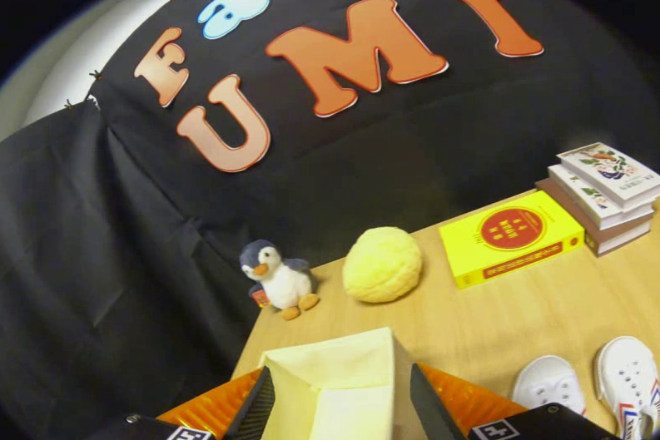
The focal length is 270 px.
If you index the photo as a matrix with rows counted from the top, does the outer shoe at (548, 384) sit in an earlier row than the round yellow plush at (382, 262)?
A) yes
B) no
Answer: B
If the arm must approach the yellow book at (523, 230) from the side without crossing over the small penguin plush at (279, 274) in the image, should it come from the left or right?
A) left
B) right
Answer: B
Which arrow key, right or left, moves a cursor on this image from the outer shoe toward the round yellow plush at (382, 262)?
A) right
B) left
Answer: B
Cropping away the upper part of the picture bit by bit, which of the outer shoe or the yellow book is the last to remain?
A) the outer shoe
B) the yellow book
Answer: A
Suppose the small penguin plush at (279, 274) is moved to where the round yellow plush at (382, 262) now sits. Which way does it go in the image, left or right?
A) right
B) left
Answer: A
